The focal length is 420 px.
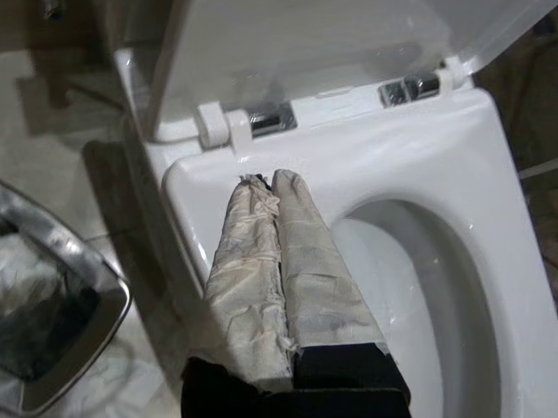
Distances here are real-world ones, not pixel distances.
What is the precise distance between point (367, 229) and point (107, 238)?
432 millimetres

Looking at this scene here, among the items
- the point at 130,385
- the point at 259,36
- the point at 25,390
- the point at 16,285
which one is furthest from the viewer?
the point at 130,385

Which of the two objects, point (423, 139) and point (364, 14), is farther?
point (423, 139)

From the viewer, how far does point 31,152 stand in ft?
2.218

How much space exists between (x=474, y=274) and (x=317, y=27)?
1.033 feet

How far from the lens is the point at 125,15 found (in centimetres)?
29.7

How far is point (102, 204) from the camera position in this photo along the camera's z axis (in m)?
0.705

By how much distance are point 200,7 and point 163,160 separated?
14.2 cm

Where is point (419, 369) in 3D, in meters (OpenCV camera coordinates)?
(0.170, 0.196, 0.533)

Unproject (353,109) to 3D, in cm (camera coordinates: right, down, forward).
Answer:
(7.3, -9.9, 42.5)

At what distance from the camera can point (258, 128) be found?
0.363 metres

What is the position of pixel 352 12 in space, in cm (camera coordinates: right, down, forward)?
(5.3, -14.4, 31.5)

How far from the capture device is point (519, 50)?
1.192m

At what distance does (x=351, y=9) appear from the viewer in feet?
1.020

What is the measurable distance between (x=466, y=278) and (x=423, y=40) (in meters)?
0.255

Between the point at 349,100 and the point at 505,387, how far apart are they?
335 mm

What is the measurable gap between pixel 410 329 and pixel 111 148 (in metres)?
0.564

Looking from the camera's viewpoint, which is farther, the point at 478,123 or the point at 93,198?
the point at 93,198

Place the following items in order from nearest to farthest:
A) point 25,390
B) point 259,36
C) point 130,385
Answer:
point 259,36, point 25,390, point 130,385

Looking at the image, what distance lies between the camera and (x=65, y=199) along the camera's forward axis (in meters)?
0.683

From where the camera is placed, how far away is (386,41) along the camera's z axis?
1.234 feet

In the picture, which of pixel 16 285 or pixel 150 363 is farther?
pixel 150 363

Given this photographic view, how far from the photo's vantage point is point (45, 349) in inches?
16.16
